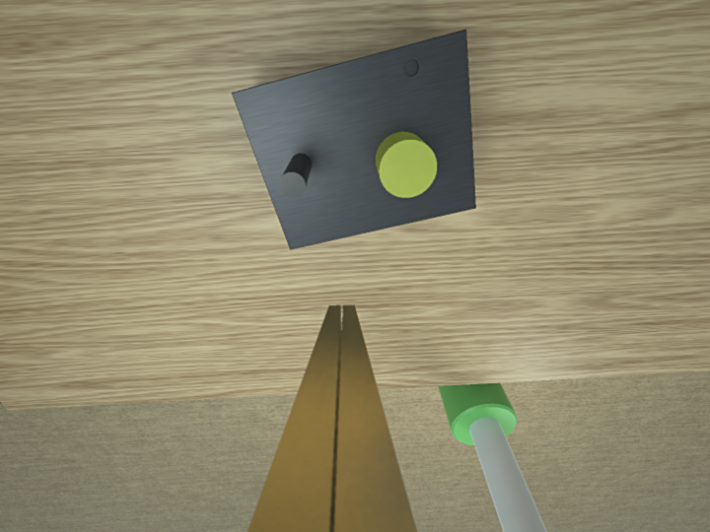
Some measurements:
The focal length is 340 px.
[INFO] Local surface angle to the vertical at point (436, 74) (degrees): 90
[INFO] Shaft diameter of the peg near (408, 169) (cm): 4
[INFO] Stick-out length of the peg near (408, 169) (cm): 3
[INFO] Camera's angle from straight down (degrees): 30
